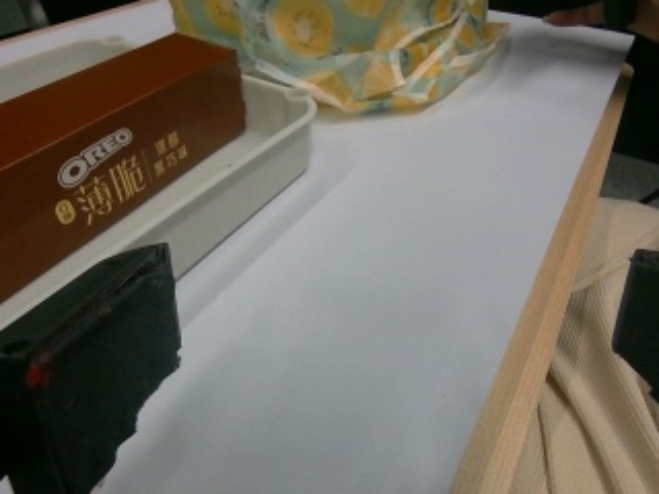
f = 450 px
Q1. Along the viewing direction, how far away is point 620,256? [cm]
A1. approximately 27.9 cm

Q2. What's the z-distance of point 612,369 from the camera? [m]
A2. approximately 0.219 m

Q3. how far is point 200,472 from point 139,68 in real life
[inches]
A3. approximately 8.0 in

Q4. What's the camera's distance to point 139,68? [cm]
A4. approximately 24.4 cm

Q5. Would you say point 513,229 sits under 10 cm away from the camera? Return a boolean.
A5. false

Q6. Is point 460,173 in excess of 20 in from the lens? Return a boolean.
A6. false

